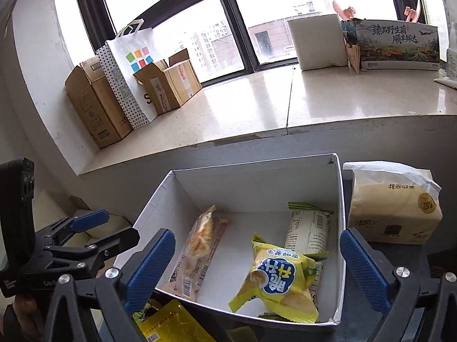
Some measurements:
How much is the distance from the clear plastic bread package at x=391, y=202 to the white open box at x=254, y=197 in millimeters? 215 millimetres
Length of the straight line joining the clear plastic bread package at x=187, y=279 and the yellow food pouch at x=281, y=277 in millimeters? 186 millimetres
